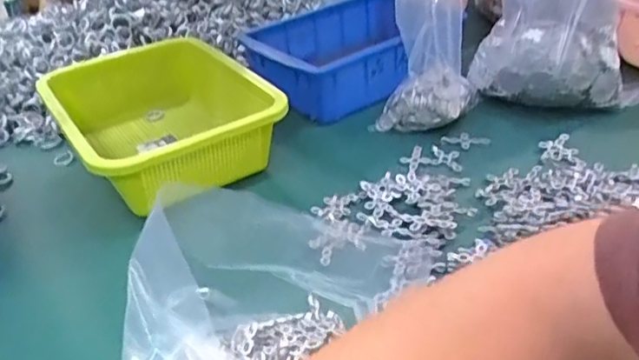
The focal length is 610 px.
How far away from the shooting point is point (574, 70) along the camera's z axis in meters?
0.616

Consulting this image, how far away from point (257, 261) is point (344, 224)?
0.158 meters

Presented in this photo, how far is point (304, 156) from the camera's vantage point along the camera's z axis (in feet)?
2.068

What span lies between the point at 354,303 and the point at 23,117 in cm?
51.2

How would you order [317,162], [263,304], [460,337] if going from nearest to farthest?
[460,337], [263,304], [317,162]

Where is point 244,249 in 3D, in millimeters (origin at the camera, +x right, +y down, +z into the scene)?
(-44, 40, 355)

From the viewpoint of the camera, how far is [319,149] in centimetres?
64.3

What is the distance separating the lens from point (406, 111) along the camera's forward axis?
0.629 m

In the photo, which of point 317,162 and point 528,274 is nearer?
point 528,274

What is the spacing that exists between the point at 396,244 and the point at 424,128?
189mm

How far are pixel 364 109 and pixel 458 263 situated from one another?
9.91 inches

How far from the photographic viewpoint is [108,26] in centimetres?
75.6

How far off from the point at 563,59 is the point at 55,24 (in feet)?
1.962

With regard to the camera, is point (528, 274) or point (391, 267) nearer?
point (528, 274)

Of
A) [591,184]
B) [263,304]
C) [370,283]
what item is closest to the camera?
[263,304]

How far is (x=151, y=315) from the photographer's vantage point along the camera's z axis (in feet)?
1.015

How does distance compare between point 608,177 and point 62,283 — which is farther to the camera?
point 608,177

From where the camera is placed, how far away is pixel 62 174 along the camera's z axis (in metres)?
0.637

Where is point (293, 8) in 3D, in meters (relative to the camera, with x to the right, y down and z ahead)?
(-0.038, -0.244, 0.865)

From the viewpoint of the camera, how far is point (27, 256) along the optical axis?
1.720ft

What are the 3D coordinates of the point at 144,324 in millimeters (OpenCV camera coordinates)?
(-88, 73, 306)

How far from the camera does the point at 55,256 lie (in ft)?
1.694

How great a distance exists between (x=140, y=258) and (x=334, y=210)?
0.782ft
